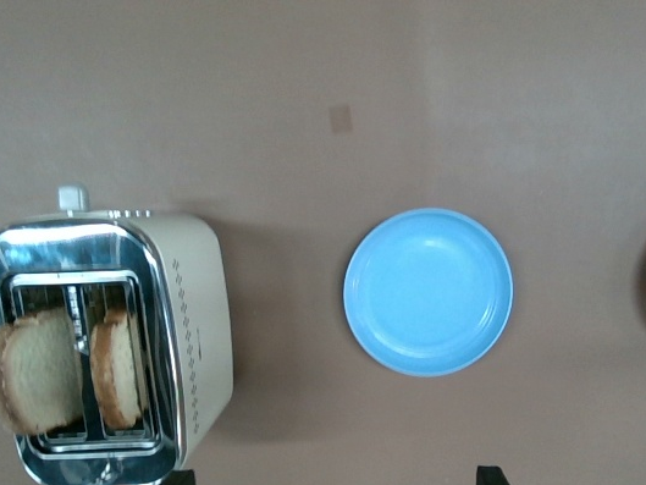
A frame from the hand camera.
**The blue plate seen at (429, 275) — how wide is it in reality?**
Roughly 19.9 cm.

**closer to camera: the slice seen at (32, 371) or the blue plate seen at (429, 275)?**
The slice.

